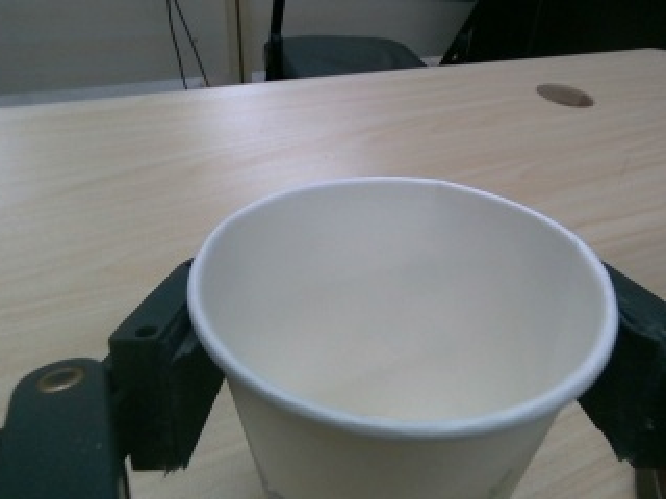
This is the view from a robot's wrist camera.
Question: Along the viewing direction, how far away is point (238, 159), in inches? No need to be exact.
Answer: roughly 10 inches

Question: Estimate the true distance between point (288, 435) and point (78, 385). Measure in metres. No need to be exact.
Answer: roughly 0.03 metres

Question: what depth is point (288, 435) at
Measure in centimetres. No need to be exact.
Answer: roughly 6 centimetres

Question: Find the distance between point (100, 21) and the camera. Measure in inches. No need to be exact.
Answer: roughly 45 inches

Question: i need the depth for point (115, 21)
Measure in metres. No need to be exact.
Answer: roughly 1.16 metres

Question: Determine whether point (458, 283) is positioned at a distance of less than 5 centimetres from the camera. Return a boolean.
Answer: false

